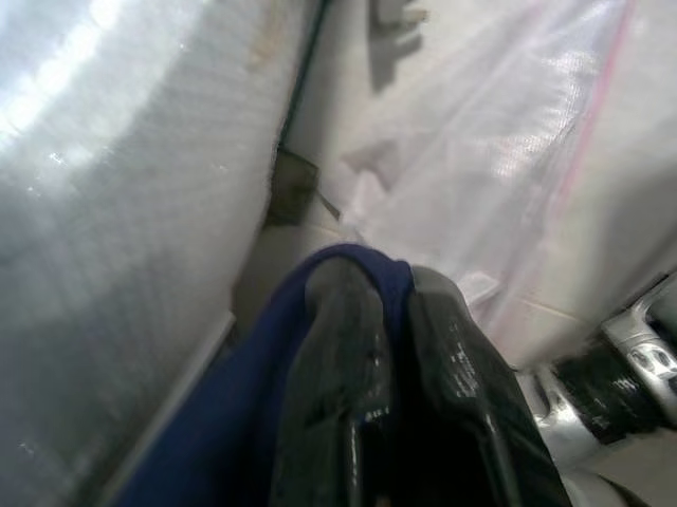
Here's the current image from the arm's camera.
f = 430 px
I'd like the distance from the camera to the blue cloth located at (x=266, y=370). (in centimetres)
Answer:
9.6
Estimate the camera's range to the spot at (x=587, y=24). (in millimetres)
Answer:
298
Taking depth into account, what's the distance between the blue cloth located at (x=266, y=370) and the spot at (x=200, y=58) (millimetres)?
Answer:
109
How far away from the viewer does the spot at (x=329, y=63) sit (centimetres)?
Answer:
40.0
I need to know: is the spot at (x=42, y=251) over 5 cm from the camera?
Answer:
yep
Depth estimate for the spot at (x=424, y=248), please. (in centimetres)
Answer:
35.5
